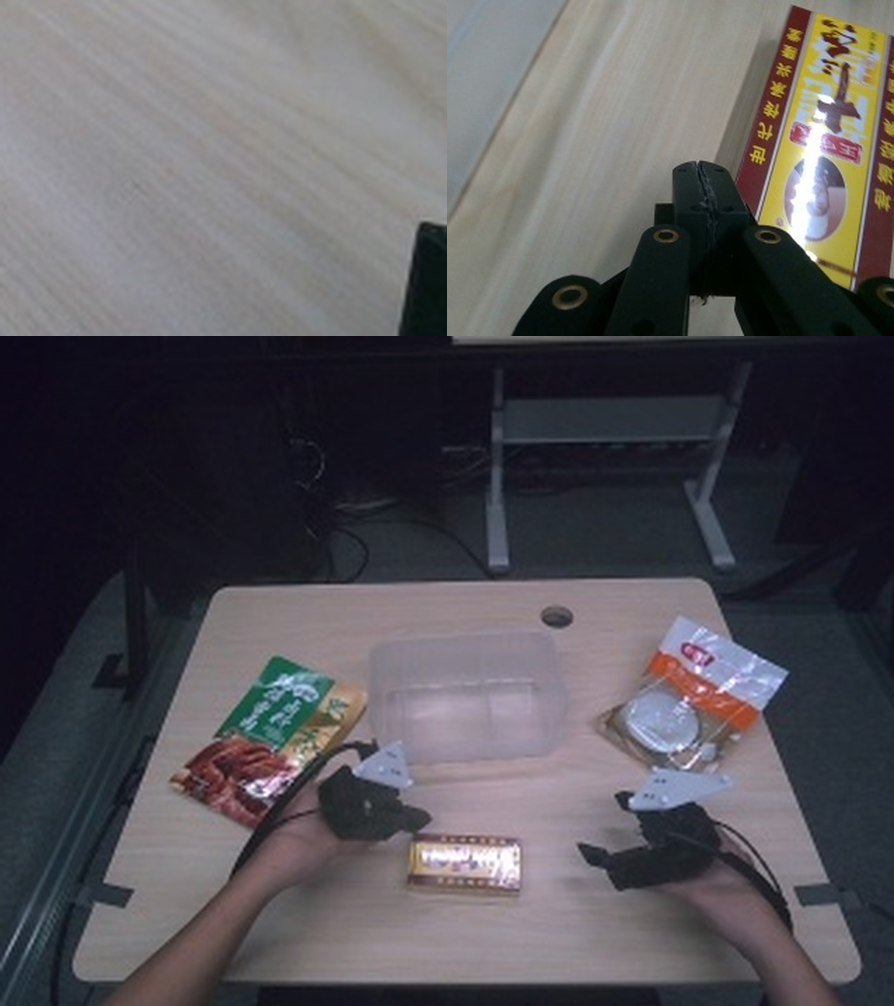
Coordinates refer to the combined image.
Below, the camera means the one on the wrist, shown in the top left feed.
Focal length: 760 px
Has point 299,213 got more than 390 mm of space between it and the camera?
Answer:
no
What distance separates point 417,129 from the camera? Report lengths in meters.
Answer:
Estimated at 0.174 m.
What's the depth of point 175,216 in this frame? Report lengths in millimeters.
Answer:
Estimated at 150 mm.
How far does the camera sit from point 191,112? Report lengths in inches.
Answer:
Close to 6.5 in.
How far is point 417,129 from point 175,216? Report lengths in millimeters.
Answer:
Approximately 58 mm.
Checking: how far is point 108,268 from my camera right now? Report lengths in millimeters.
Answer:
About 141 mm.
